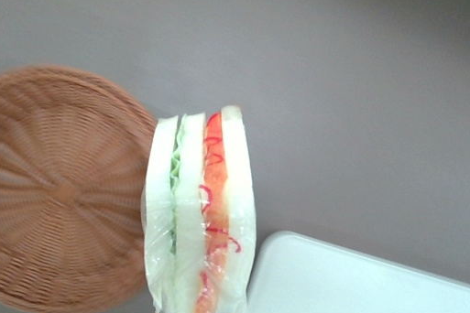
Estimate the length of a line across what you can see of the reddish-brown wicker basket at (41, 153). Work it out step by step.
Actual size ≈ 28.5 cm
Edge pixels: (32, 311), (48, 67)
Size in pixels = √((48 - 32)² + (311 - 67)²) = 245 px
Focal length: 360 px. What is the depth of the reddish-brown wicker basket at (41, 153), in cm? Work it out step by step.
Distance = focal length · actual size / size in pixels = 360 · 28.5 / 245 = 41.9 cm
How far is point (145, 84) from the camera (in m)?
0.449
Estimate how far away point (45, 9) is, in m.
0.433
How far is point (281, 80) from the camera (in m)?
0.456
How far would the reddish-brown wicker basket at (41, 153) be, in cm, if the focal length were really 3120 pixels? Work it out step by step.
Distance = focal length · actual size / size in pixels = 3120 · 28.5 / 245 = 362.9 cm
